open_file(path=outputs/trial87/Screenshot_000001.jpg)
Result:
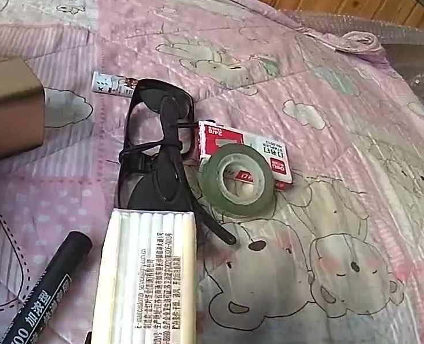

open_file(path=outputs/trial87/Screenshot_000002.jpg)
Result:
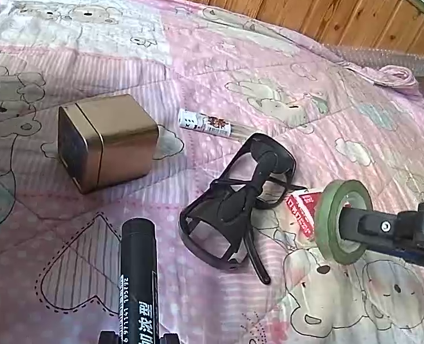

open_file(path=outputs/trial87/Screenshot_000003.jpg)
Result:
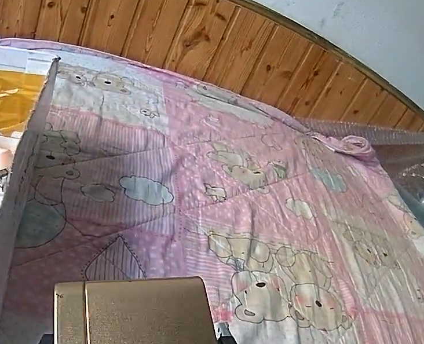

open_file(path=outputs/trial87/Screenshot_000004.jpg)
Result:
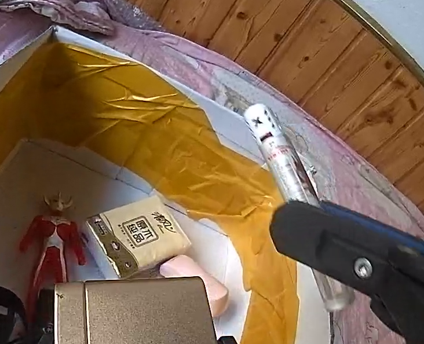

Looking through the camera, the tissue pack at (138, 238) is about 261 mm away.
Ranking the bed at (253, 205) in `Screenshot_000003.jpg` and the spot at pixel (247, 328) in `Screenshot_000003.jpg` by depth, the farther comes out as the bed at (253, 205) in `Screenshot_000003.jpg`.
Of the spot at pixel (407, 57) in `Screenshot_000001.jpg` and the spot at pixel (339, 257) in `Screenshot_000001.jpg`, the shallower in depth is the spot at pixel (339, 257) in `Screenshot_000001.jpg`.
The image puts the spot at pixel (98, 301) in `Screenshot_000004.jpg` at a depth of 103 mm.
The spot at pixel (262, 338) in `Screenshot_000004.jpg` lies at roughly 225 mm from the camera.
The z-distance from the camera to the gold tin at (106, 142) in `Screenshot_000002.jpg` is 207 mm.
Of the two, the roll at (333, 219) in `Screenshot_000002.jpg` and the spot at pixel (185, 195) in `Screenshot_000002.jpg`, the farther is the spot at pixel (185, 195) in `Screenshot_000002.jpg`.
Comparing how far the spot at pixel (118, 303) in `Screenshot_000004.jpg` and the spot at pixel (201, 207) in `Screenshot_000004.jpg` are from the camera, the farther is the spot at pixel (201, 207) in `Screenshot_000004.jpg`.
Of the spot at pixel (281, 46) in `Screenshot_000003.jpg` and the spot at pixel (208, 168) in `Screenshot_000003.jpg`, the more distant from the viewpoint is the spot at pixel (281, 46) in `Screenshot_000003.jpg`.
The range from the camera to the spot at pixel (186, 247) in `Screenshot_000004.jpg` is 284 mm.
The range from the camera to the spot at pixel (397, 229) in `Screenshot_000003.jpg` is 728 mm.
